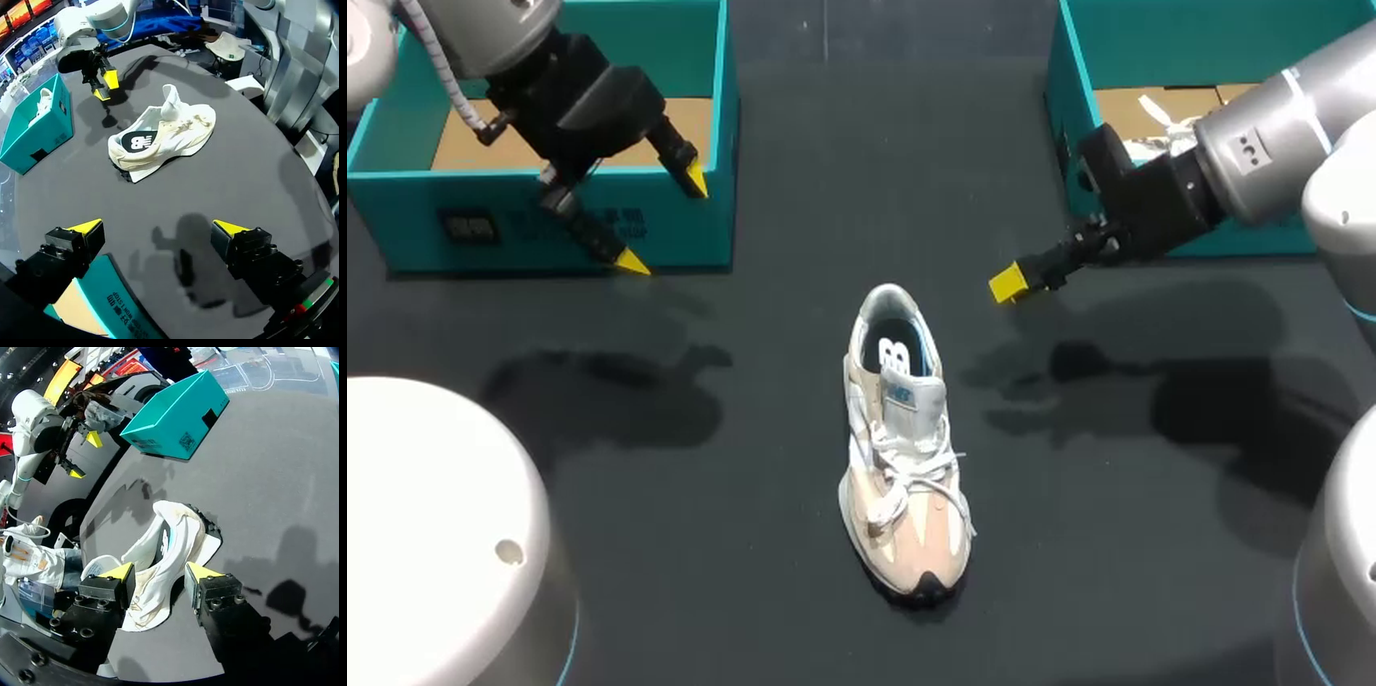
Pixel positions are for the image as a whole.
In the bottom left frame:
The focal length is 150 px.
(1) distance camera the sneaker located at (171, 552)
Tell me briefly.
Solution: About 0.200m.
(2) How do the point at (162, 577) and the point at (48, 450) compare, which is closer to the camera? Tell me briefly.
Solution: Closer: the point at (162, 577)
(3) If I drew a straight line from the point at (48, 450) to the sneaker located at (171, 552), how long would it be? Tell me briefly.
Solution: Just about 0.350m.
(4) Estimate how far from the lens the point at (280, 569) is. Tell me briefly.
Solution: Roughly 0.160m.
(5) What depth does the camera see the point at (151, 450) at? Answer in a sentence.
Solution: The point at (151, 450) sits about 0.515m away.
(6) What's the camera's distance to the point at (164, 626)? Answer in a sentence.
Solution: The camera is 0.237m from the point at (164, 626).
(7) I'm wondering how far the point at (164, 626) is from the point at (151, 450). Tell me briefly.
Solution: Roughly 0.546m.
